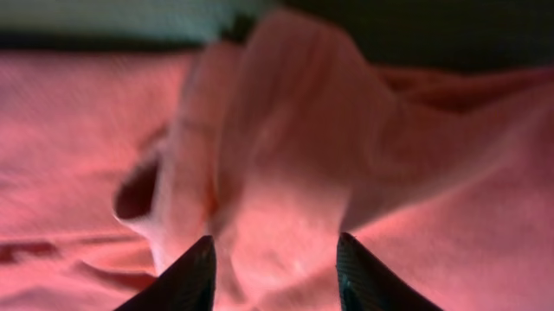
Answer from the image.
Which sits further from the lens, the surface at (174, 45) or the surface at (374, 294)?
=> the surface at (174, 45)
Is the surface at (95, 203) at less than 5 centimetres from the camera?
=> nope
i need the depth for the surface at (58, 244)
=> 12.1 centimetres
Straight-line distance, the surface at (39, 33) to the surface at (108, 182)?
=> 6.4 centimetres
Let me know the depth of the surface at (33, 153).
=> 9.6 centimetres
